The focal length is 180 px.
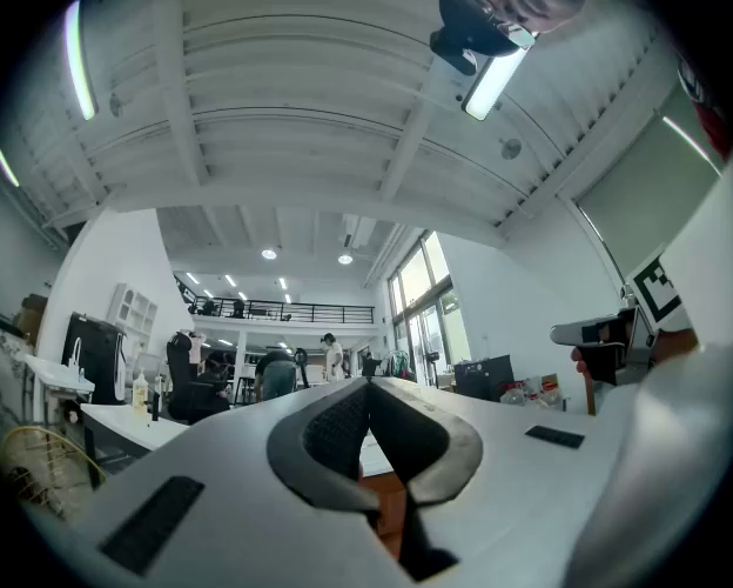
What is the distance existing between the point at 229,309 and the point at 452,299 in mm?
7763

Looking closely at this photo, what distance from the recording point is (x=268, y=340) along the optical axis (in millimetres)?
6456

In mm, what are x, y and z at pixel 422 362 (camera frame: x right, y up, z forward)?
(1542, -1907, 4622)

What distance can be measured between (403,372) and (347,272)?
4.500 meters

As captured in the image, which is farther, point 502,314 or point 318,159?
point 502,314

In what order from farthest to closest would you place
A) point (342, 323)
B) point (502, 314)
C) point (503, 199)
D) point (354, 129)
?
point (342, 323)
point (502, 314)
point (503, 199)
point (354, 129)

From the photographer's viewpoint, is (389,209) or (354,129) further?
(389,209)

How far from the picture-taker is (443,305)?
13.397 feet

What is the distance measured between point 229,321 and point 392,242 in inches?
250.74

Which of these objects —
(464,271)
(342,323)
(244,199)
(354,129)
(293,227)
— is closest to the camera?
(354,129)

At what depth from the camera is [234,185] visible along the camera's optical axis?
125.7 centimetres

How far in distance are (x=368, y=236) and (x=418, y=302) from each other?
8.951 feet

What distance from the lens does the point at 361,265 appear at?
7.520m

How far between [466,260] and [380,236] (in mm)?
3510

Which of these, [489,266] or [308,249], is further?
[308,249]

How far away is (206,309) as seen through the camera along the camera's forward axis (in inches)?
216.19

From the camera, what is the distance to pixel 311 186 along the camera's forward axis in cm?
146.1

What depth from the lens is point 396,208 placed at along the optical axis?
1657mm

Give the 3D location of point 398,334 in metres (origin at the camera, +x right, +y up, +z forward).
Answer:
(1.132, -1.426, 6.092)

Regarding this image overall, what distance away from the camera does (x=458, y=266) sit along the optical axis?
3.155m

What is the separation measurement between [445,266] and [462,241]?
1.029m

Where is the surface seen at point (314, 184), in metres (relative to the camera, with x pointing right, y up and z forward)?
(-0.492, 1.036, 1.477)

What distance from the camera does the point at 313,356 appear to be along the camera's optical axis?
7.106 metres
